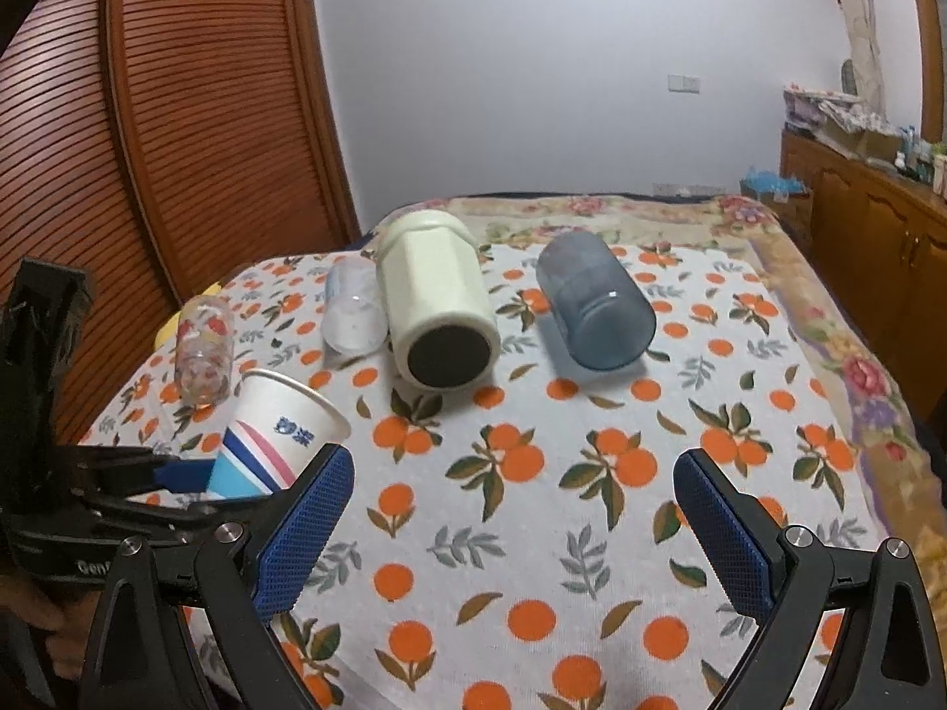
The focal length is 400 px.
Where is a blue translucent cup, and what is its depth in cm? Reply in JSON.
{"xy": [603, 315], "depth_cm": 24.2}
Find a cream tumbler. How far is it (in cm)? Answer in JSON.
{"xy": [431, 286], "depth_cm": 24.7}
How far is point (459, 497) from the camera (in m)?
0.204
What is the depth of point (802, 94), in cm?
132.7
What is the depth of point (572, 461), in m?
0.216
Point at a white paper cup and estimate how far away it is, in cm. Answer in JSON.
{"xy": [282, 421], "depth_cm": 16.2}
